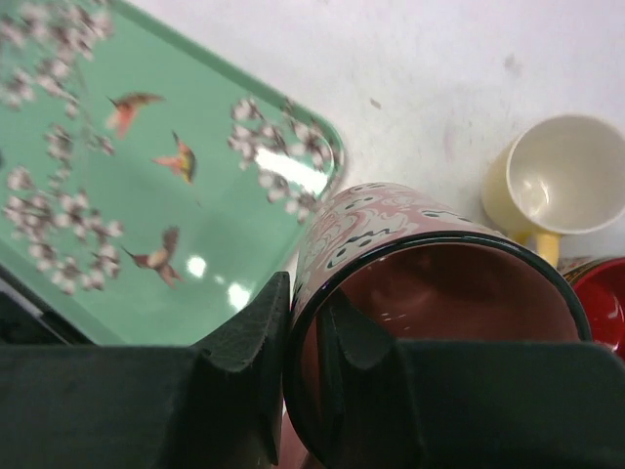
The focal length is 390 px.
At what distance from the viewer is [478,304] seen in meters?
0.154

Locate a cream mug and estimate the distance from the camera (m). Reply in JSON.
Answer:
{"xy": [562, 176], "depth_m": 0.308}

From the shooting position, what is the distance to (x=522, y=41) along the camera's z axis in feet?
1.157

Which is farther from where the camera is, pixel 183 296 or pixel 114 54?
pixel 114 54

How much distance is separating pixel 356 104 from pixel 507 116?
0.455 ft

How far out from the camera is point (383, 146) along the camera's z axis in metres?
0.366

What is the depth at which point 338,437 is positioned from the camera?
65 millimetres

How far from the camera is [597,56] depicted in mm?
341

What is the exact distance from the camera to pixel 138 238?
39.6 cm

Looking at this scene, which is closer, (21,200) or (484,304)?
(484,304)

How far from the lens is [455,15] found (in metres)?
0.364

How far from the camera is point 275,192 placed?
376 millimetres

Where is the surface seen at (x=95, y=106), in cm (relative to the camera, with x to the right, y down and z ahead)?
(-23.5, -13.8, 41.5)

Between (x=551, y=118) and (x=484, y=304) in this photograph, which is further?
(x=551, y=118)

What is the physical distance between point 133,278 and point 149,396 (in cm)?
40.2

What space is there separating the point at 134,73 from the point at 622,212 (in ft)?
1.479

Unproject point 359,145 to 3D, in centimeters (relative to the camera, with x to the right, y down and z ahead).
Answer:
(4.7, -8.5, 37.0)

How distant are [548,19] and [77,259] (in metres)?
0.522
